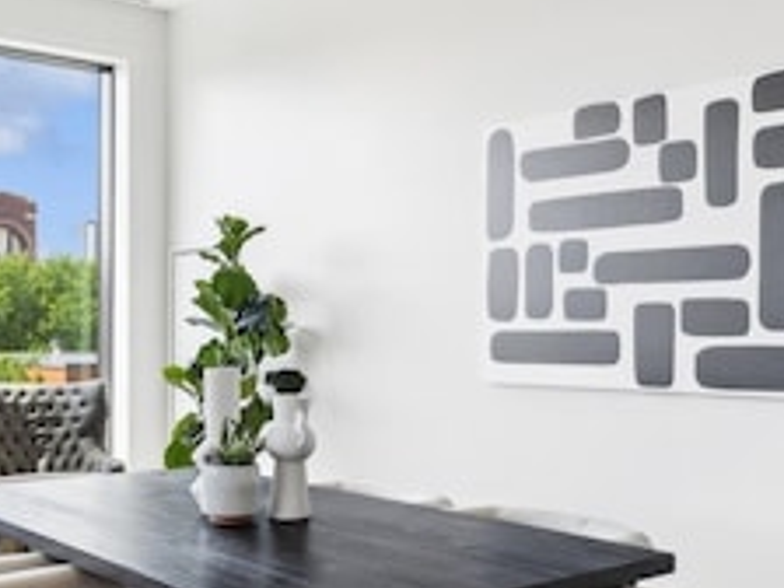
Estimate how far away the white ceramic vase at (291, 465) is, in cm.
260.0
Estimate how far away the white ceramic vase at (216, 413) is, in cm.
266.4
